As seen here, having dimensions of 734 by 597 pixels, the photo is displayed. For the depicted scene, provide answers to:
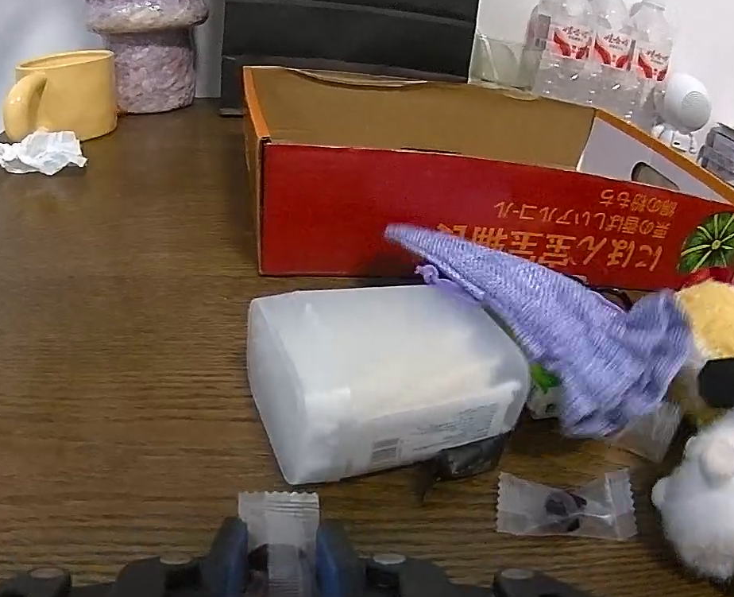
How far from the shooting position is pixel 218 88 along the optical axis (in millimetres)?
663

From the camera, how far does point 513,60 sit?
701 millimetres

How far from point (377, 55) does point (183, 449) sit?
503 mm

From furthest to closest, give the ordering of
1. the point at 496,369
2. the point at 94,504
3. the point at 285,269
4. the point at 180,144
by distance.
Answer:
the point at 180,144
the point at 285,269
the point at 496,369
the point at 94,504

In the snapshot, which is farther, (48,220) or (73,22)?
(73,22)

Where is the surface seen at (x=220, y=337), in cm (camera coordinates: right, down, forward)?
(-6.4, 1.6, 25.4)

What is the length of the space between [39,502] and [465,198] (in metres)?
0.235

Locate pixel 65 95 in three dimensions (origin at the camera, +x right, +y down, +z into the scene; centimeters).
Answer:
(-25.8, -19.0, 46.0)

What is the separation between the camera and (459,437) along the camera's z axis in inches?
7.62

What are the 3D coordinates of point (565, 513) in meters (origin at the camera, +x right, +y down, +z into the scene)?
(0.070, 0.071, 0.186)

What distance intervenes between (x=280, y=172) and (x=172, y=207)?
0.134 metres

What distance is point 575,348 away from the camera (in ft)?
0.690

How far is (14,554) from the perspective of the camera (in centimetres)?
14.6

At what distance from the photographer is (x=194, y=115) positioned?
1.902ft

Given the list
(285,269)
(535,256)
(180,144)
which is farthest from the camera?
(180,144)

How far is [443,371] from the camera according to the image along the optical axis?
0.623 ft

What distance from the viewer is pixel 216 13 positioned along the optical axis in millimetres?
615

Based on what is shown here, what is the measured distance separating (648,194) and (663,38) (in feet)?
1.698

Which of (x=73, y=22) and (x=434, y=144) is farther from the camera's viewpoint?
(x=73, y=22)

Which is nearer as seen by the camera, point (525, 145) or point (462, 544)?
point (462, 544)

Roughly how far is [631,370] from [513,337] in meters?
0.047

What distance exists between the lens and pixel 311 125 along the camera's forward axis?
0.486m
